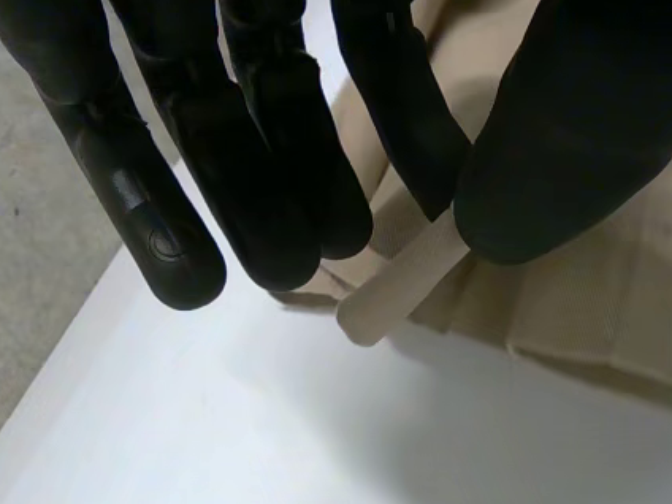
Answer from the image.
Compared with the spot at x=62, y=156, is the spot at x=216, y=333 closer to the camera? Yes
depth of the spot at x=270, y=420 About 10.4 inches
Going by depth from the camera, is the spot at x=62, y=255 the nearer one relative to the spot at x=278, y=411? No
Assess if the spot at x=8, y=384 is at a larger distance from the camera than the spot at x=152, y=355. Yes
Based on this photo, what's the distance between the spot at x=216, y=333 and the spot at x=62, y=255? About 14.2 inches
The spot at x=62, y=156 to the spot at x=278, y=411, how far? About 18.4 inches
